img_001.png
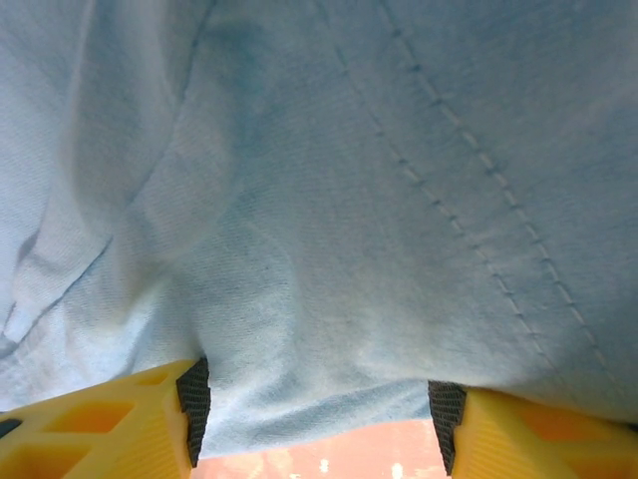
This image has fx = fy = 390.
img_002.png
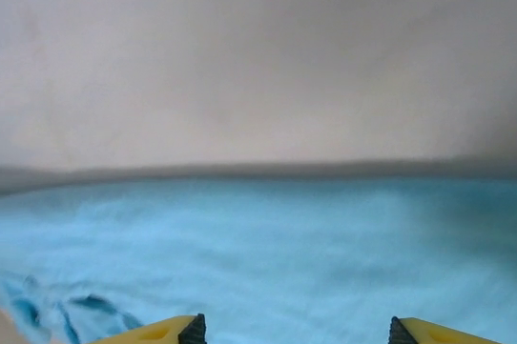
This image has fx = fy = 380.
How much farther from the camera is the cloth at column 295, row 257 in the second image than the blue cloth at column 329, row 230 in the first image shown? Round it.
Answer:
3 inches
